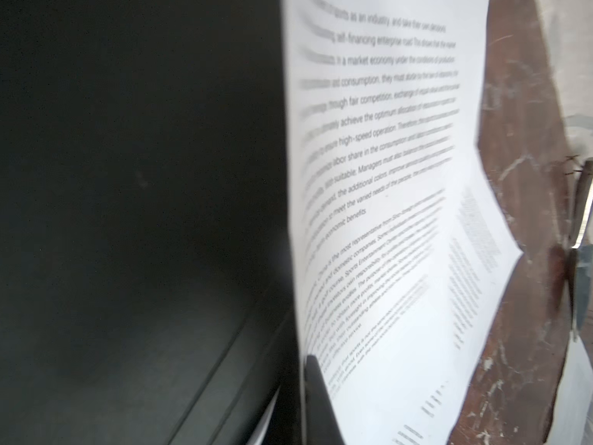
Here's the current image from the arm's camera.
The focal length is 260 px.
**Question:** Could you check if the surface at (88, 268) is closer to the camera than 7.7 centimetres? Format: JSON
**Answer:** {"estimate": false}

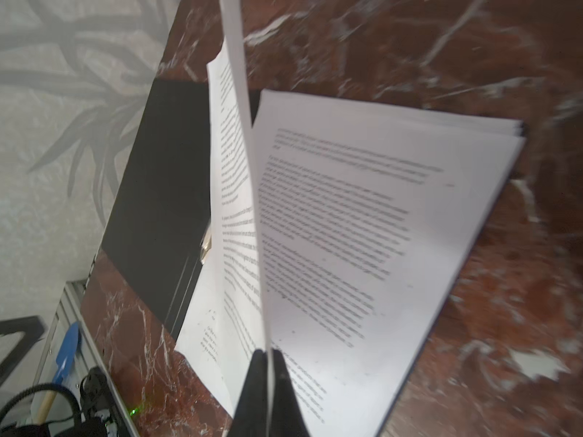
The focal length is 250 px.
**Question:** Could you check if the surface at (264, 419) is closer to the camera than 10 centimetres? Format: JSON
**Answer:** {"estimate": true}

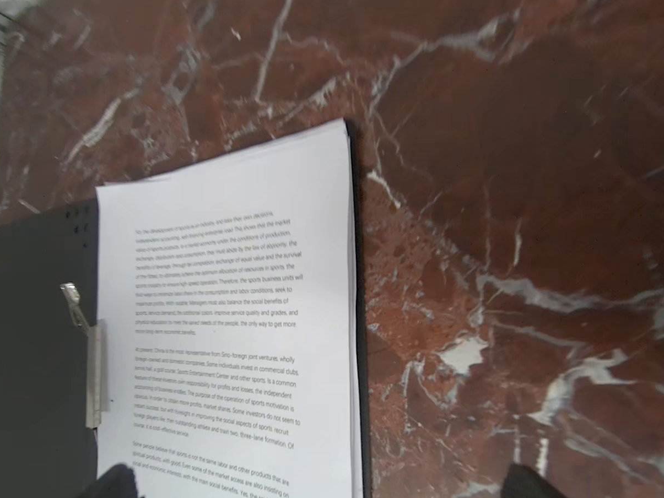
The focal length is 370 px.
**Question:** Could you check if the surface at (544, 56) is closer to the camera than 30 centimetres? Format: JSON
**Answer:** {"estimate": true}

